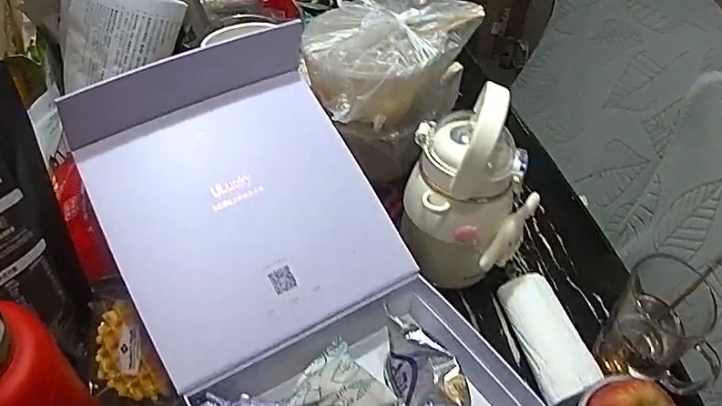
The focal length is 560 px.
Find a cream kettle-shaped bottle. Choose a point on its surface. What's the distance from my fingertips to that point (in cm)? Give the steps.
Where the fingertips would meet: at (334, 400), depth ≈ 13.1 cm
Cream kettle-shaped bottle: at (462, 204), depth ≈ 44.1 cm
Ahead = object depth - fingertip depth = 44.1 - 13.1 = 31.0 cm
Right of the fingertips ≈ 10.2 cm
Down from the fingertips ≈ -7.5 cm
Straight-line distance = √(ahead² + right² + down²) = √(31.0² + 10.2² + (-7.5)²) = 33.5 cm
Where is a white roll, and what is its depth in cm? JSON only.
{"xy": [549, 340], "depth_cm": 45.6}
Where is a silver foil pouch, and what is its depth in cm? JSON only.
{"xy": [431, 381], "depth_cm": 39.8}
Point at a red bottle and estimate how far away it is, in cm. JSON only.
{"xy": [12, 377], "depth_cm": 28.7}
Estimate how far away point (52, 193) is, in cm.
37.5
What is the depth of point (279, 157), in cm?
46.5
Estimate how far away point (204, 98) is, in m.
0.465
